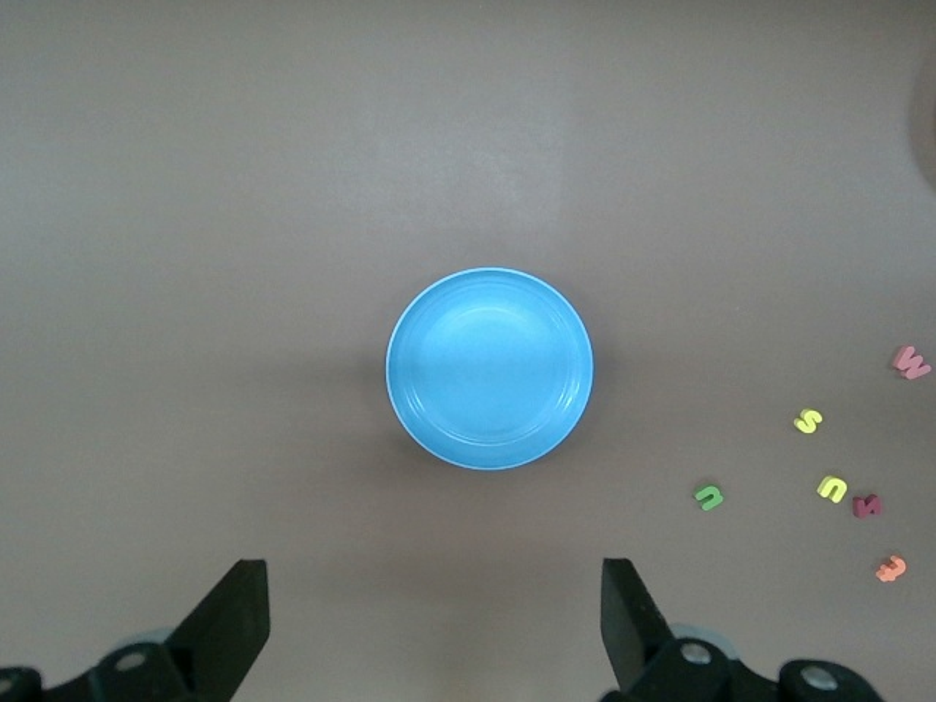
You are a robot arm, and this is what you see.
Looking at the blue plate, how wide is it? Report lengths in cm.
19.7cm
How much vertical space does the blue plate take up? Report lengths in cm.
2.0cm
